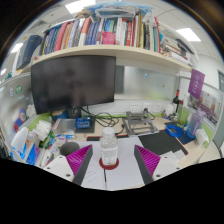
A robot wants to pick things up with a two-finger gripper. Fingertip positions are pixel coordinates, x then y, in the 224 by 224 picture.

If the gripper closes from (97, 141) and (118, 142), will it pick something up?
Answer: No

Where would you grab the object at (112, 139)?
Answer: [[101, 133], [118, 137]]

